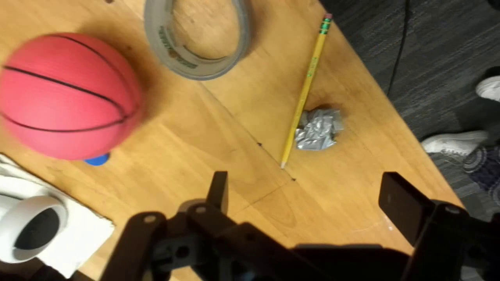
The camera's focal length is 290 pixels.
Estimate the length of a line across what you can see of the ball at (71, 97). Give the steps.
Real span ≈ 11.3 cm
Edge pixels: (71, 33), (71, 159)
Span in the image = 159 - 33 = 126 px
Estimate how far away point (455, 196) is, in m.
0.359
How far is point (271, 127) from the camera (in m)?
0.337
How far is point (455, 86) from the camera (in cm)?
114.5
